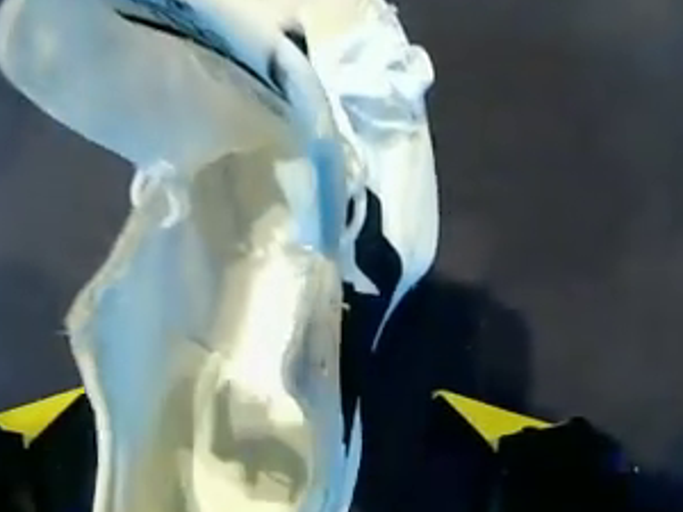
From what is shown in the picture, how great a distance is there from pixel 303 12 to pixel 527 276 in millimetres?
151

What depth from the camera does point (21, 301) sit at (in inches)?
9.20

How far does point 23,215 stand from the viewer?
0.792 feet

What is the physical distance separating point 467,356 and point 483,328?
0.56 inches

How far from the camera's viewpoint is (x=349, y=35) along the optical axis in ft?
0.547

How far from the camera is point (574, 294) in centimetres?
21.0

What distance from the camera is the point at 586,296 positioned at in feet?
0.685

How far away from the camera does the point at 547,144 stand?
0.220 m

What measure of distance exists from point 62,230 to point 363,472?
0.205 metres

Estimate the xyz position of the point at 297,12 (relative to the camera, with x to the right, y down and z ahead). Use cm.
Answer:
(-1.5, -9.6, 17.2)

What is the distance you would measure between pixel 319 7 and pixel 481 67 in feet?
0.323

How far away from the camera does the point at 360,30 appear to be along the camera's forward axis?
168mm

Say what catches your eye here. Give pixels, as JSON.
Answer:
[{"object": "shoe", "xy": [183, 190]}]

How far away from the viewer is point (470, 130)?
22.5 centimetres

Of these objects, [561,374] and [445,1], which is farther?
[445,1]

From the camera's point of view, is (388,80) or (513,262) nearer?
(388,80)

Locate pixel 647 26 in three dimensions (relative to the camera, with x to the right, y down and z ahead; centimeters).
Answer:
(19.2, -13.1, 22.3)

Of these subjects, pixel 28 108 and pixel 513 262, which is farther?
pixel 28 108
